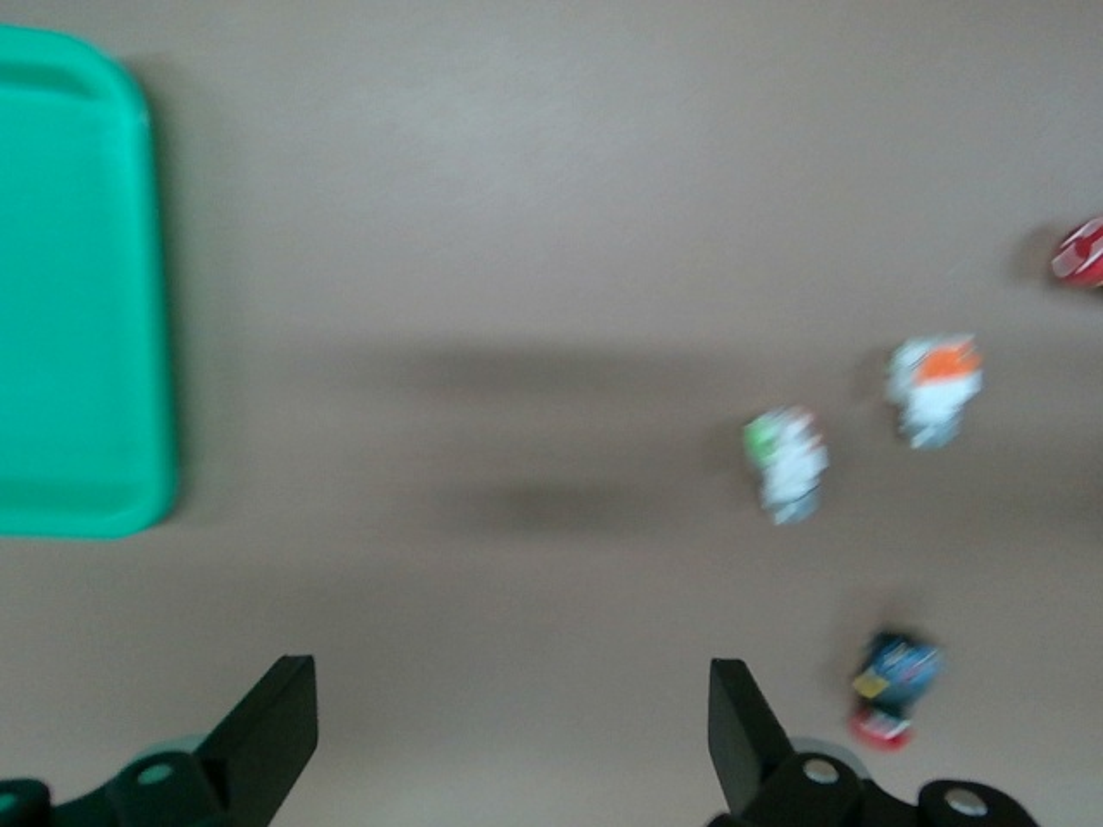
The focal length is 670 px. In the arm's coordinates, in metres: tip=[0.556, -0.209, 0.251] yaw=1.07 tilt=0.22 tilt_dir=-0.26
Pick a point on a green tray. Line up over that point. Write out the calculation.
Green tray: at (87, 386)
Where the gripper would land: (515, 398)
Offset right in the image ~ -0.251 m
Offset up in the image ~ 0.018 m
Image right, in the arm's axes = (cos(yaw), sin(yaw)) = (cos(1.07), sin(1.07)) = (0.480, 0.877)
Image up, in the arm's axes = (-sin(yaw), cos(yaw)) = (-0.877, 0.480)
Move = offset right * image right + offset up * image up = -0.251 * (0.480, 0.877) + 0.018 * (-0.877, 0.480) = (-0.136, -0.211) m
New position = tip + move = (0.556, -0.209) + (-0.136, -0.211) = (0.420, -0.420) m
Length of the move = sqrt((-0.136)**2 + (-0.211)**2) = 0.251 m
Lined up to begin with (within 0.02 m)? 0.251 >= 0.02, so no
